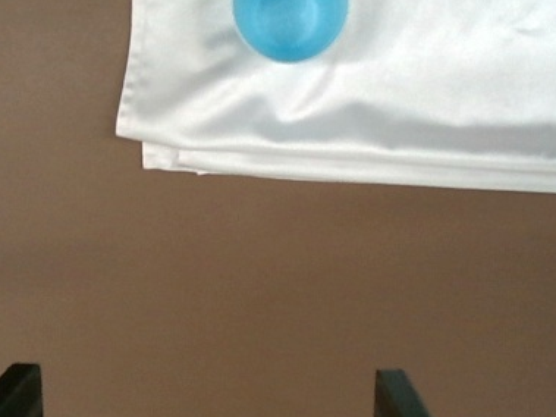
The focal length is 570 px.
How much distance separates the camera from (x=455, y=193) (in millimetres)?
481

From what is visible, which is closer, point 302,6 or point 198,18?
point 302,6

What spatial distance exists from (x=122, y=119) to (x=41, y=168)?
3.46 inches

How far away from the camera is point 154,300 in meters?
0.50

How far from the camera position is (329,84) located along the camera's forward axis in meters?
0.45

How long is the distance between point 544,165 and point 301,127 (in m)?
0.20

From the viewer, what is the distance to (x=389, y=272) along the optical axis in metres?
0.50

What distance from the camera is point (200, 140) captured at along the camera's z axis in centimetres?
45.2

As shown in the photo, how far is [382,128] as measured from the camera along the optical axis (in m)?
0.46

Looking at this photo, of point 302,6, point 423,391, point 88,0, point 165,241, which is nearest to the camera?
point 302,6

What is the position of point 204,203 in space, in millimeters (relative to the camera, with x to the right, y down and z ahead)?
(-62, -5, 477)

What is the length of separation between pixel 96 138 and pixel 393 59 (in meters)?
0.25

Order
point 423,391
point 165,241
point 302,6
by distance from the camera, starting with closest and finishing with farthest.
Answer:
point 302,6
point 165,241
point 423,391

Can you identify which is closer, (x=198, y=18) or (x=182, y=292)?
(x=198, y=18)

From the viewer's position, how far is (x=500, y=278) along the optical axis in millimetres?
500

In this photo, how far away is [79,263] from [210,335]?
13.0 centimetres

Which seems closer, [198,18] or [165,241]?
[198,18]

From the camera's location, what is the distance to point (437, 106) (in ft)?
1.50

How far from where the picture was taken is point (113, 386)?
0.52 m

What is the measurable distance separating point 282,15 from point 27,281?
0.32 meters

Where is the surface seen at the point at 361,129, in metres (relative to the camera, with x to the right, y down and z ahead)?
(0.066, -0.064, 0.459)

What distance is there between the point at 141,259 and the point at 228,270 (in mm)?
75

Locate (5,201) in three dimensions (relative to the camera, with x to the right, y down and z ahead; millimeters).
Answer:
(-233, -6, 471)
